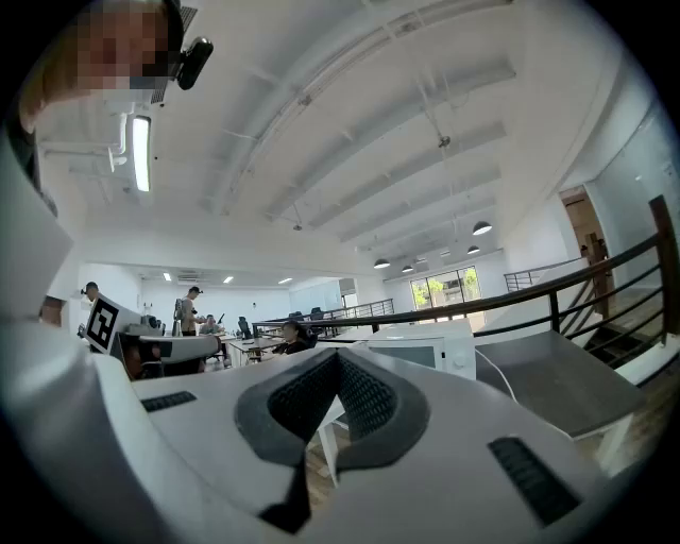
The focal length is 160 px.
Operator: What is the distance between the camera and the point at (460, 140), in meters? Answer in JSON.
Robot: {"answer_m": 2.403}
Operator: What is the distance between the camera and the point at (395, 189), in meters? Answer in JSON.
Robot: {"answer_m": 4.099}
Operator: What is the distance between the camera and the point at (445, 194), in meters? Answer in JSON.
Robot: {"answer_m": 4.092}
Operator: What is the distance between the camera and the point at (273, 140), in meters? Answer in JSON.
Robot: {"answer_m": 2.007}
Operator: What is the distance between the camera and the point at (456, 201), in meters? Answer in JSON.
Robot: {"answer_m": 4.384}
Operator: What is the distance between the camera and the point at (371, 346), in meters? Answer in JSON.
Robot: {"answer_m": 0.706}
